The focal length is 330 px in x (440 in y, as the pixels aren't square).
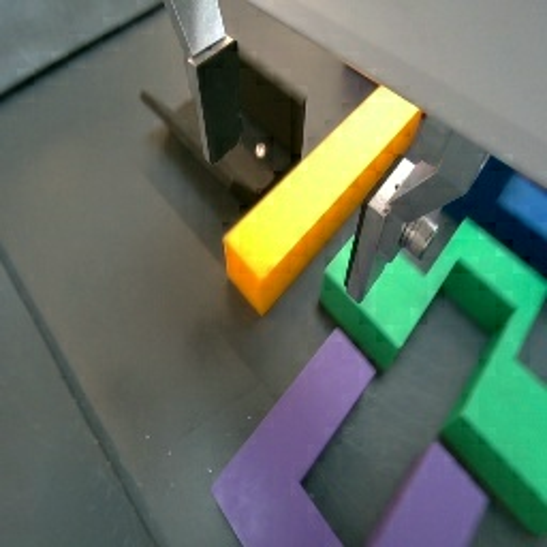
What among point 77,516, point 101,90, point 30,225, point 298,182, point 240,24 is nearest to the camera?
point 77,516

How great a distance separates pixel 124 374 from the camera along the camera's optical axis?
22.4cm

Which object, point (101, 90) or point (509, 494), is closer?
point (509, 494)

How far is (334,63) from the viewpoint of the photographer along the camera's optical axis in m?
0.37

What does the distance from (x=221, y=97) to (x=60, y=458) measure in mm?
171

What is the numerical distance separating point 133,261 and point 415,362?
0.710 ft

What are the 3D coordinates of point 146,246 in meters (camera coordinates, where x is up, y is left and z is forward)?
(0.016, 0.097, 0.268)

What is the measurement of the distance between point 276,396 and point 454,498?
10.5 cm

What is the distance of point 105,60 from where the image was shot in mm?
378

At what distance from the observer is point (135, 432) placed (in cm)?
20.8

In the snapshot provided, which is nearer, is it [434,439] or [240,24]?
[434,439]

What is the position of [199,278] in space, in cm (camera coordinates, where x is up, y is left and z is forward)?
(-0.3, 5.2, 25.5)

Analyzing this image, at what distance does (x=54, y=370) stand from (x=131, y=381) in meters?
0.05

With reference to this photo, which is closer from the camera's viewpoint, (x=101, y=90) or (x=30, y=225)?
(x=30, y=225)

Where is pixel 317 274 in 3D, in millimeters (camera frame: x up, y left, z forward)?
(-1, -38, 256)

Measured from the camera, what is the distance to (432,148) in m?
0.32

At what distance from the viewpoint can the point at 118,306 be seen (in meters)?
0.25

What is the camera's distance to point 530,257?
0.24m

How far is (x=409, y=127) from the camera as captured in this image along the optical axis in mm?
292

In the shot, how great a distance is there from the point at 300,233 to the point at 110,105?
246 millimetres

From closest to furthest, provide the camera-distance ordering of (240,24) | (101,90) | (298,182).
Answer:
(298,182), (101,90), (240,24)

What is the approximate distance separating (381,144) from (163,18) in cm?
31.4

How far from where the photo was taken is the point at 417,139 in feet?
1.05
